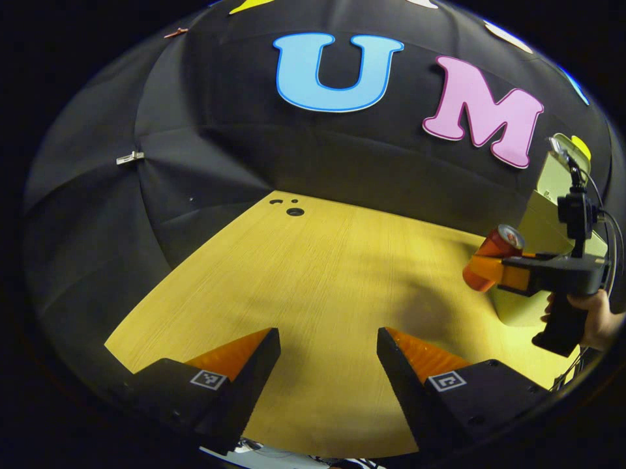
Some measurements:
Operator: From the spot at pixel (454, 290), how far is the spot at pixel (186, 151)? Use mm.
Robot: The Euclidean distance from the spot at pixel (454, 290) to the spot at pixel (186, 151) measures 897 mm.
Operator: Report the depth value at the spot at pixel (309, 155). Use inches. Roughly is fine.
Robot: The spot at pixel (309, 155) lies at roughly 23 in from the camera.
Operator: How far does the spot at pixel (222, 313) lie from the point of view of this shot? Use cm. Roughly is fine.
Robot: Measured from the camera, the spot at pixel (222, 313) is 30 cm away.
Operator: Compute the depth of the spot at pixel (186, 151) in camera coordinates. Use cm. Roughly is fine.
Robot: The spot at pixel (186, 151) appears at a camera distance of 56 cm.
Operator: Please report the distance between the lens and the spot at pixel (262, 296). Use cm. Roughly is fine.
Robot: Looking through the camera, the spot at pixel (262, 296) is about 34 cm away.
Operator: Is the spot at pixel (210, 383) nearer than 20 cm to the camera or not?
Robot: yes
